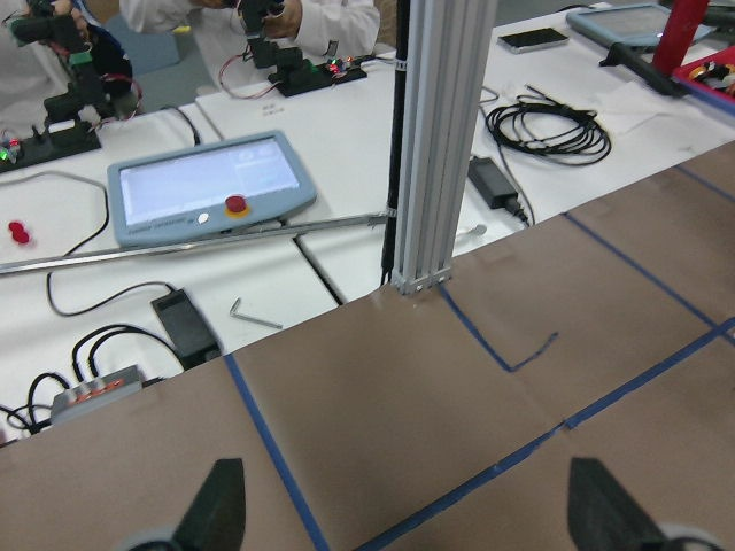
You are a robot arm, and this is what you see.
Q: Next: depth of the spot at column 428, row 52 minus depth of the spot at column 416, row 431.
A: -9.4 cm
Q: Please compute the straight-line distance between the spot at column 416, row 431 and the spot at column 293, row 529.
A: 14.9 cm
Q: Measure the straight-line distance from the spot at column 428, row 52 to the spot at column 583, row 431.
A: 39.3 cm
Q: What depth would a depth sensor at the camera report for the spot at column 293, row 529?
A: 45.5 cm
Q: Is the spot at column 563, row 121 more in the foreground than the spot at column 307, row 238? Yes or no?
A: No
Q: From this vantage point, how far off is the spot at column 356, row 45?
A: 117.7 cm
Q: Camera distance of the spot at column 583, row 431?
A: 53.9 cm
